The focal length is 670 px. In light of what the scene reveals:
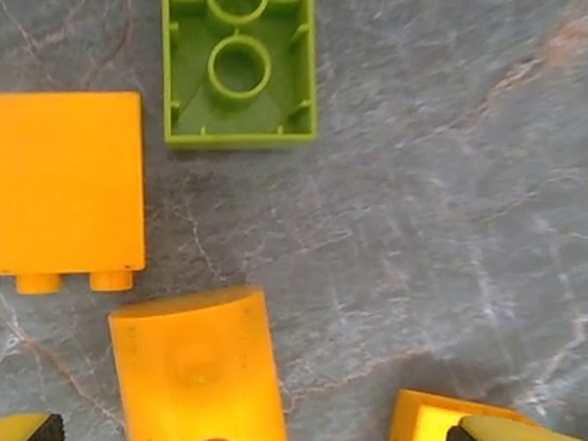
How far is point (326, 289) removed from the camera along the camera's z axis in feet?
0.537

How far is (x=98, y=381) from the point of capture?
15.4 centimetres

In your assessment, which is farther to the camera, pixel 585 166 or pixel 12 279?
pixel 585 166

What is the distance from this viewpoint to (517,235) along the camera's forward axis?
0.173 metres

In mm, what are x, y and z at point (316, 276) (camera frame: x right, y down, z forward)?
(5, 13, 163)

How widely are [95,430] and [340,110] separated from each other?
9.6cm

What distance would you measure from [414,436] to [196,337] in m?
0.057

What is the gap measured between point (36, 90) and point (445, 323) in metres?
0.114

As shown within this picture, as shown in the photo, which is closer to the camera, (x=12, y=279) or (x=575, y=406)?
(x=12, y=279)

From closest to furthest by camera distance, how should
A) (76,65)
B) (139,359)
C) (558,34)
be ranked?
(139,359) → (76,65) → (558,34)

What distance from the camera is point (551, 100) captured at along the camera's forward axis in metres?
0.174

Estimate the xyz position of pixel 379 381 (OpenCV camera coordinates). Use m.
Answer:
(0.021, 0.039, 0.166)

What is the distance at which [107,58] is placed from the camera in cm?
15.4

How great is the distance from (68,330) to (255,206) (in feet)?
0.173

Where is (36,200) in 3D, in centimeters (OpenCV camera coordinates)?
(-5.4, -0.4, 13.7)

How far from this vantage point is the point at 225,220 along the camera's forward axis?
159 millimetres

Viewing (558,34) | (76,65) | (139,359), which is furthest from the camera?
(558,34)

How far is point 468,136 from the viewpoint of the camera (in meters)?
0.170

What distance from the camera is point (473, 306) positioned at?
0.171m

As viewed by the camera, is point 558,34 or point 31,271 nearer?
point 31,271

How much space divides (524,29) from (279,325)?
9.8cm

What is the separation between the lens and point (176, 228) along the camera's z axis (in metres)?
0.157

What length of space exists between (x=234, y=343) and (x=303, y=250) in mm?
37
